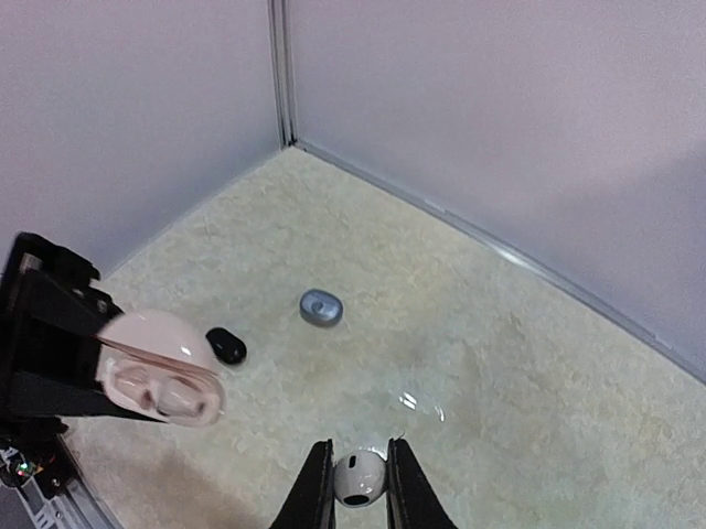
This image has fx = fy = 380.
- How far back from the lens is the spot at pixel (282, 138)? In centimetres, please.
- 85.3 cm
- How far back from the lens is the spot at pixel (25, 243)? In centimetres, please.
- 13.4 cm
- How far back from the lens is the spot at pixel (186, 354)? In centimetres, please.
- 11.2 cm
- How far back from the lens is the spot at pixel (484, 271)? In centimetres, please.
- 60.6 cm
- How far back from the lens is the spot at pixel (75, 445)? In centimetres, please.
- 38.6 cm
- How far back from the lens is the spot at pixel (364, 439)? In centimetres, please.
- 43.3 cm
